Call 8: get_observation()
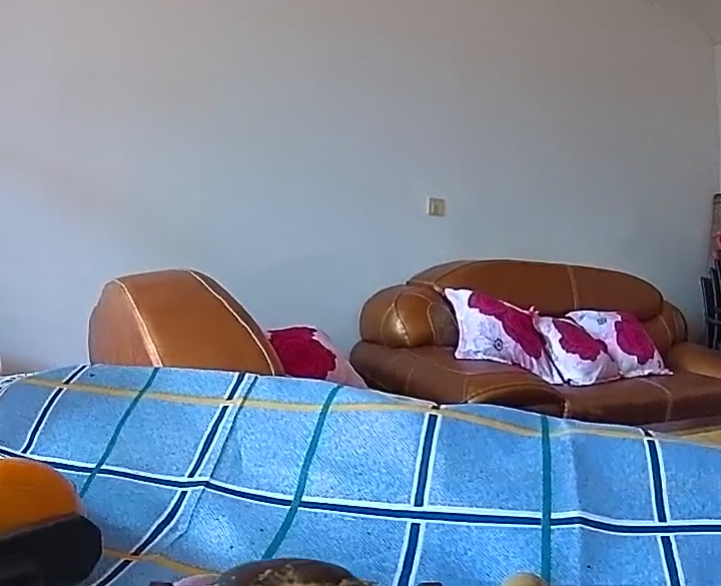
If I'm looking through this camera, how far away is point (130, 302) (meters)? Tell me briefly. Depth: 1.46 m.
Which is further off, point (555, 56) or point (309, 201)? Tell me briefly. Point (555, 56), I'd say.
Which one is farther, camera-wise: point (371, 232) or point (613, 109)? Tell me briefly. Point (613, 109) is the more distant one.
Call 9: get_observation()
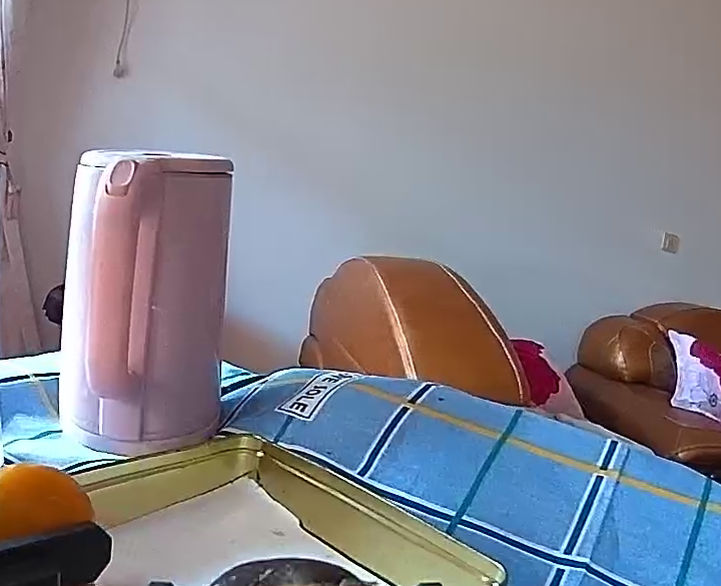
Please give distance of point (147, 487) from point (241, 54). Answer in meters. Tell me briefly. Roughly 2.37 m.
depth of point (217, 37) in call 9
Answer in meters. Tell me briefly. Approximately 2.36 m.
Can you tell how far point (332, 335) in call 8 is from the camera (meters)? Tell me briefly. Looks like 2.87 m.
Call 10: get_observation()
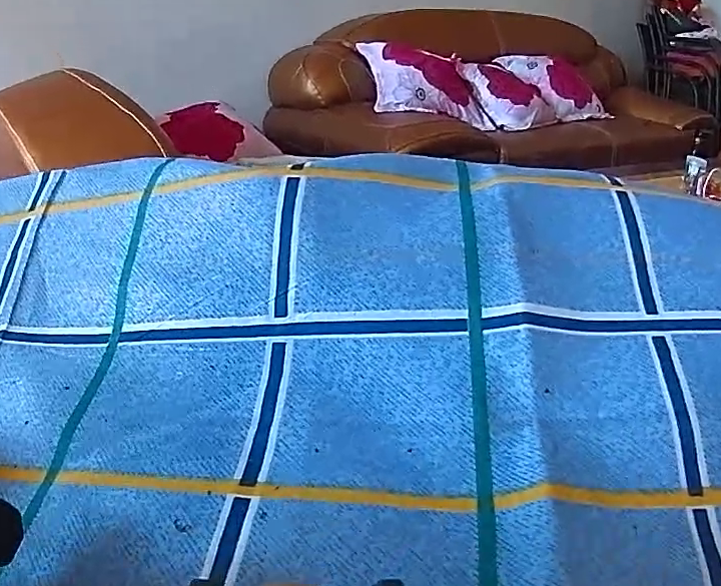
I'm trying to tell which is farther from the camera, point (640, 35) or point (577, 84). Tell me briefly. Point (640, 35) is further.
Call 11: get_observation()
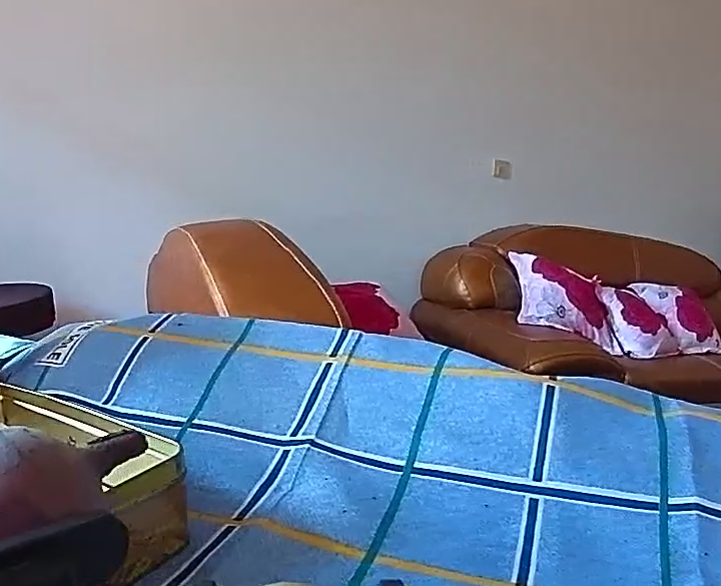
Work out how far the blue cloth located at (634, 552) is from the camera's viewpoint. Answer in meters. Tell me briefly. 0.29 m from the camera.
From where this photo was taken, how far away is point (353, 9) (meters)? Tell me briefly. About 2.58 m from the camera.
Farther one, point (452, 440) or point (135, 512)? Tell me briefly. Farther: point (452, 440)
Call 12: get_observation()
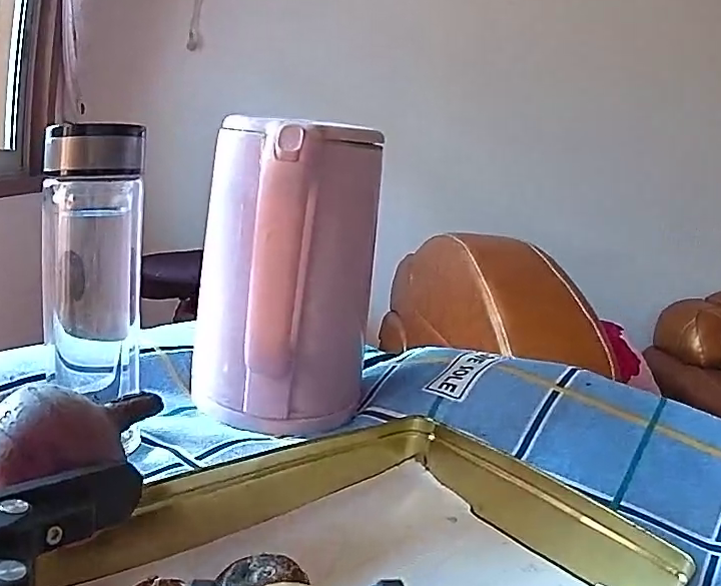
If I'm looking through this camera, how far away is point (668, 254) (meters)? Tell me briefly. Maybe 2.55 m.
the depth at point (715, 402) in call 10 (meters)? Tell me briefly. Point (715, 402) in call 10 sits about 0.20 m away.
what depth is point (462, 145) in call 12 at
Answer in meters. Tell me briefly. 2.47 m.
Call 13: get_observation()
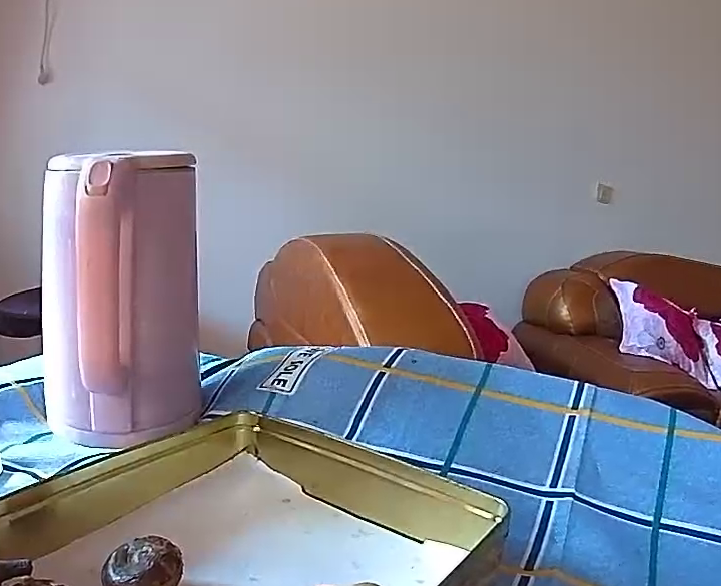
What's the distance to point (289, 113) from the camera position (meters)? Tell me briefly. 2.48 m, roughly.
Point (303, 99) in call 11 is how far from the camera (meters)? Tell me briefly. 2.58 m or so.
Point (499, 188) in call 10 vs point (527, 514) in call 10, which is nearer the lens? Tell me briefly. Looks like point (527, 514) in call 10.
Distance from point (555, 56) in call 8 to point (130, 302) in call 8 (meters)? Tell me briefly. About 2.92 m apart.
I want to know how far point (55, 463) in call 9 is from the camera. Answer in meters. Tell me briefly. Around 0.39 m.
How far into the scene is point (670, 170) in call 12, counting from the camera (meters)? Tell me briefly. Roughly 2.49 m from the viewpoint.
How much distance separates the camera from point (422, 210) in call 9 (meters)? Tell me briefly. Close to 2.57 m.
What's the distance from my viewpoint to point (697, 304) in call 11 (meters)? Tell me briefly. I'd estimate 2.78 m.
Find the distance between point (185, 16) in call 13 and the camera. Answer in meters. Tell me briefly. The depth is 2.31 m.
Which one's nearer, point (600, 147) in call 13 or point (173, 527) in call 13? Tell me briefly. That's point (173, 527) in call 13.
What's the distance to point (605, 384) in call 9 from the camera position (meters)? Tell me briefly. Estimated at 2.37 m.
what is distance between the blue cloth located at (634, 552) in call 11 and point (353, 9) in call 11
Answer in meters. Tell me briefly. approx 2.71 m
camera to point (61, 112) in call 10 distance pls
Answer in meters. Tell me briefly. 1.17 m.
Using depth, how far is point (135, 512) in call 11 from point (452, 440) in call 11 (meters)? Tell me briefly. Roughly 0.20 m in a straight line.
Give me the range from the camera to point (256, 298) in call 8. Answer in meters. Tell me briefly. About 2.71 m.
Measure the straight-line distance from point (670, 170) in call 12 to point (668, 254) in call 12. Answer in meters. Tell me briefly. My estimate is 0.38 m.
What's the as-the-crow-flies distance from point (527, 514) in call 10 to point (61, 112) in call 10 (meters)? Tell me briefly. About 1.29 m apart.
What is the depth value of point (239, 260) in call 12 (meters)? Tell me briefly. The depth is 0.42 m.
